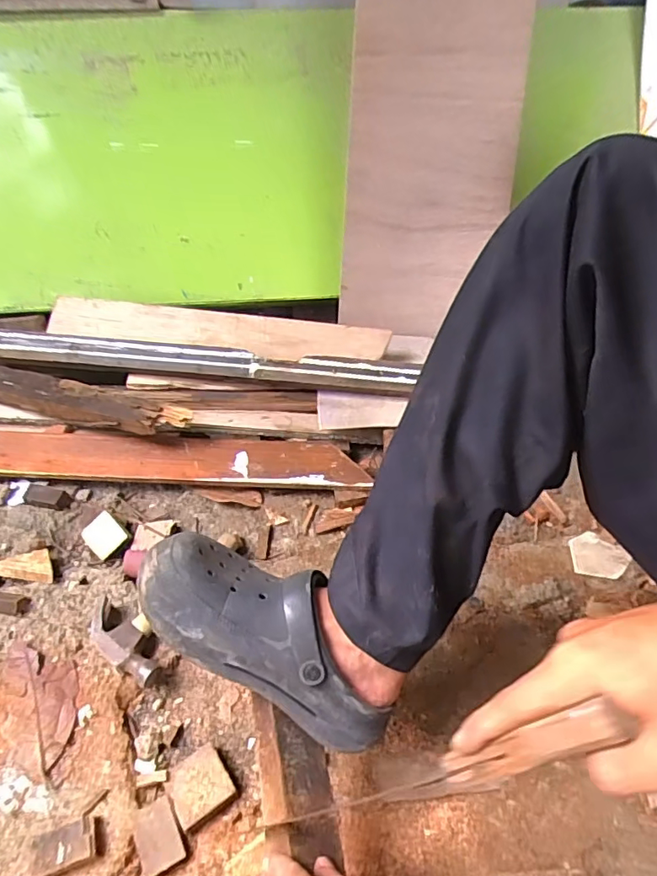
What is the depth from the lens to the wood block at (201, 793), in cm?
56.2
